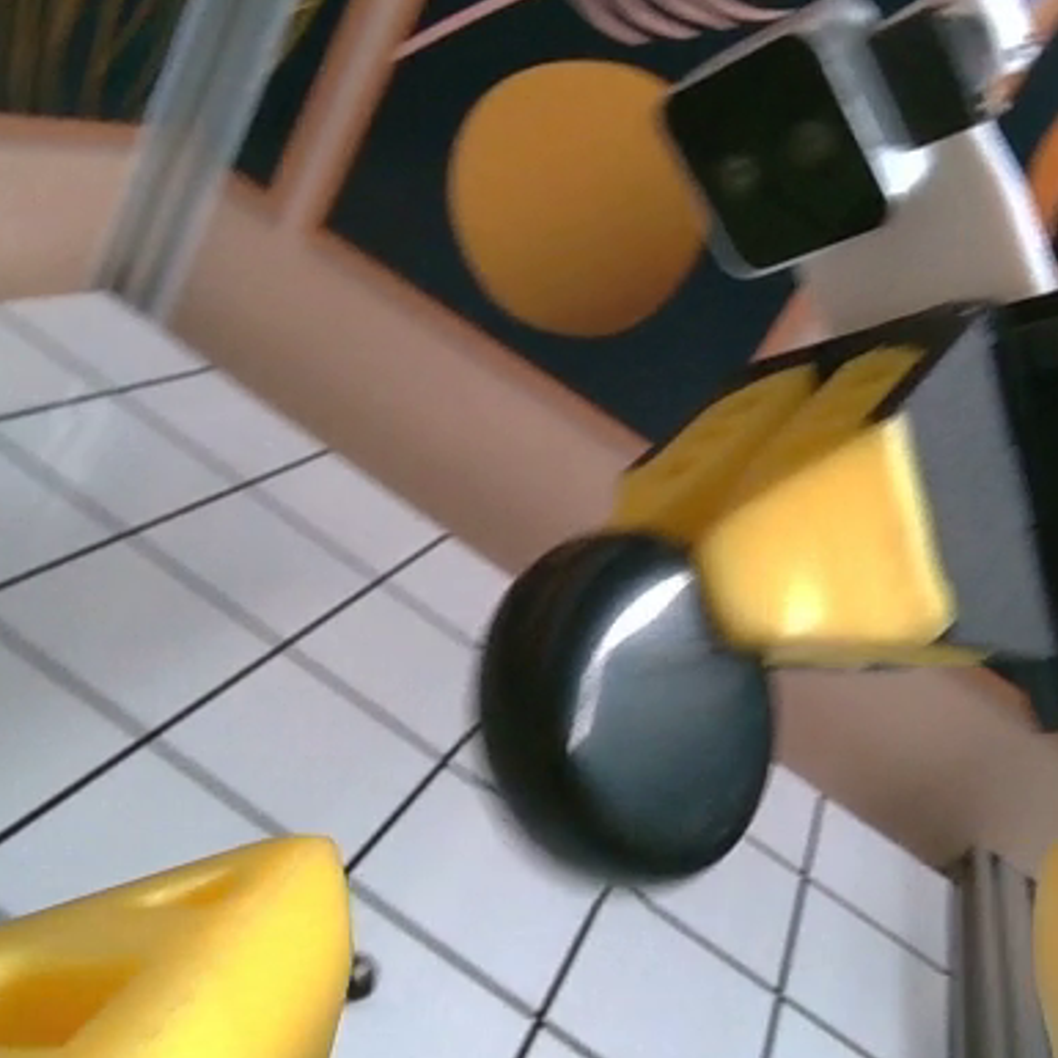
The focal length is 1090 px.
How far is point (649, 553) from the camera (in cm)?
15.1
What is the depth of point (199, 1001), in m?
0.066
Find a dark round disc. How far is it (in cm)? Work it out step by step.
Pixel: (627, 726)
Edges: (524, 574), (718, 857)
Size in the image = sqrt((718 - 524)^2 + (857 - 574)^2) = 343 px
Physical size ≈ 4.8 cm
Distance = focal length * physical size / size in the image = 1090 * 4.8 / 343 = 15.3 cm
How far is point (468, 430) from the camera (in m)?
0.772
